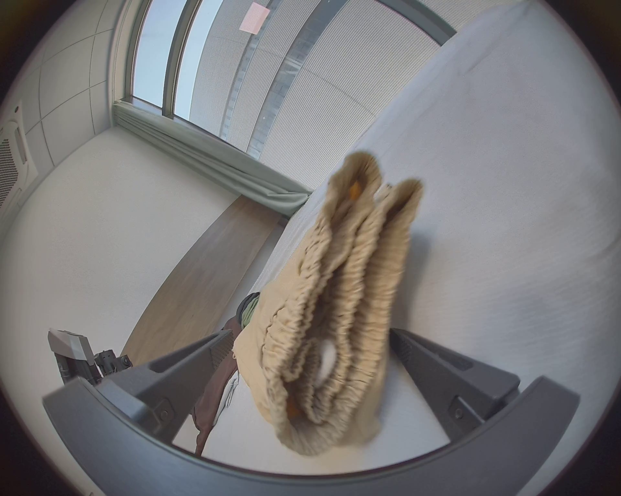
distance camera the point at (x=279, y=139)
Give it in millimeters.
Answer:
1013
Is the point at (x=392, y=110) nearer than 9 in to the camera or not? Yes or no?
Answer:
no
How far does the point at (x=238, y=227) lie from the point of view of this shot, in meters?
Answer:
1.139
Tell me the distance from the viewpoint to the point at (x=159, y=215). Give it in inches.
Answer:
36.3
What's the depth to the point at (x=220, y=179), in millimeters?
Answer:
1143
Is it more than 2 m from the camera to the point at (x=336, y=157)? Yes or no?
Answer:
no
